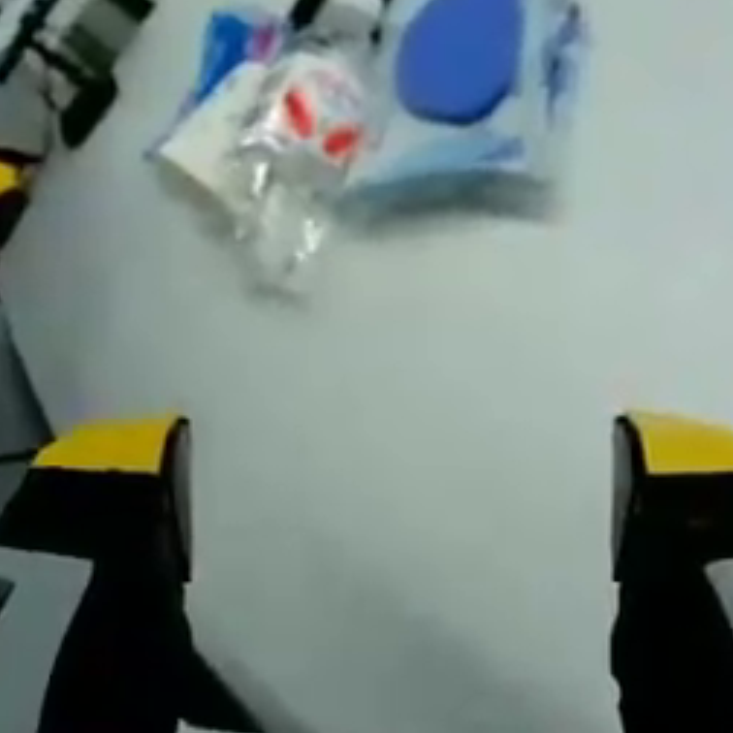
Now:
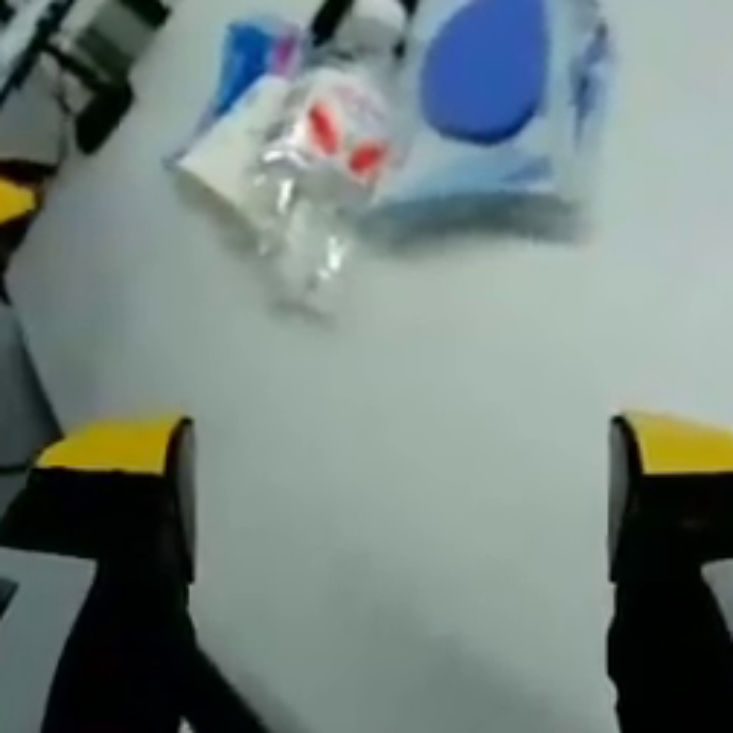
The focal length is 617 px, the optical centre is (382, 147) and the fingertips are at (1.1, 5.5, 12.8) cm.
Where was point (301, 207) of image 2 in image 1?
[275, 190]
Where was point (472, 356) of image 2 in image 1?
[447, 336]
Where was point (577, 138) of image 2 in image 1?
[549, 117]
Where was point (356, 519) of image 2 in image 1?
[335, 502]
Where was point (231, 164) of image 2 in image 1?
[209, 150]
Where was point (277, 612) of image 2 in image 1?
[260, 594]
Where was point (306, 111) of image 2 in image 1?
[282, 96]
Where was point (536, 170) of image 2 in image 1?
[509, 149]
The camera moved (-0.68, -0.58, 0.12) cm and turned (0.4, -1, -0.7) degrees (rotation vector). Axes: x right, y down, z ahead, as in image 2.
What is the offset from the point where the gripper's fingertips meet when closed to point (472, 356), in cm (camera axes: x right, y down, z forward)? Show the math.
Same point in image 1: (447, 336)
Lens distortion: too large to triangulate
Depth ≈ 23.7 cm
Right of the camera ≈ 3.6 cm
Down from the camera ≈ 8.4 cm
From the fingertips = (right, down, depth) − fingertips = (3.6, 8.4, 23.7) − (1.1, 5.5, 12.8) = (2.5, 2.9, 10.9) cm
Is that point where the fingertips would close? no
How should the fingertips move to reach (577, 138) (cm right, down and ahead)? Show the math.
Same point in image 1: (549, 117)
Lens distortion: too large to triangulate
Depth ≈ 25.9 cm
Right of the camera ≈ 8.5 cm
Down from the camera ≈ -0.4 cm
From the fingertips = (right, down, depth) − fingertips = (8.5, -0.4, 25.9) − (1.1, 5.5, 12.8) = (7.4, -5.9, 13.1) cm
Is that point where the fingertips would close? no
